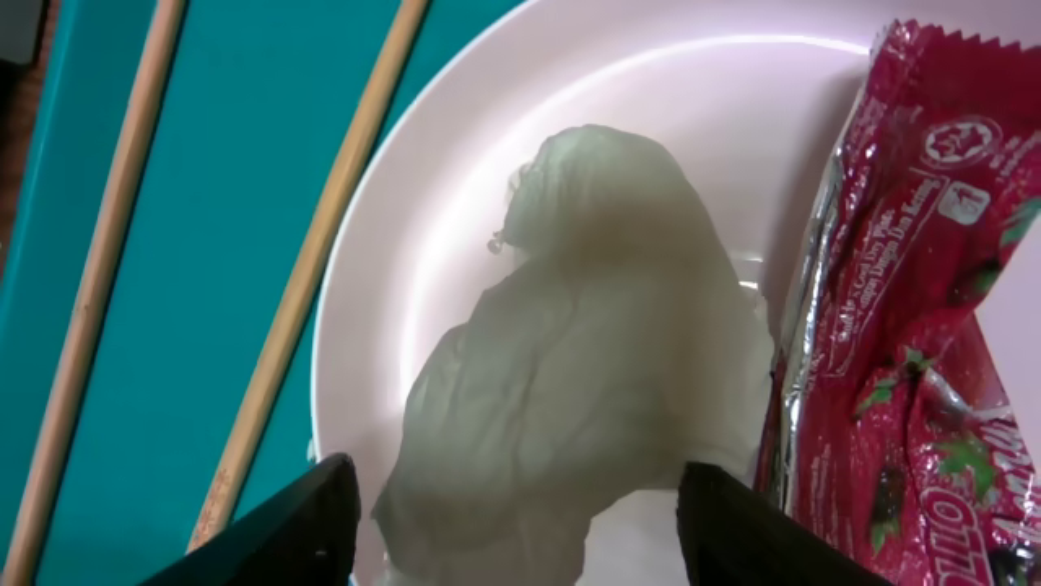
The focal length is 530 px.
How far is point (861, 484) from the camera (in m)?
0.097
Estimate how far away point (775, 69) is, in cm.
10.4
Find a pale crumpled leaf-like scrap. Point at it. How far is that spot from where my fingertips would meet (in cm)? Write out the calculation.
Where the fingertips would meet: pixel (514, 484), depth ~ 9.5 cm
Pale crumpled leaf-like scrap: pixel (568, 341), depth ~ 11.5 cm
Forward = object depth - fingertip depth = 11.5 - 9.5 = 2.0 cm
Right of the fingertips ~ 1.2 cm
Down from the fingertips ~ -2.4 cm
Total distance = sqrt(forward**2 + right**2 + down**2) = sqrt(2.0**2 + 1.2**2 + (-2.4)**2) = 3.3 cm
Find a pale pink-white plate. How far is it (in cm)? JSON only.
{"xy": [653, 98], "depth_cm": 11.1}
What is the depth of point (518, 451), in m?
0.115
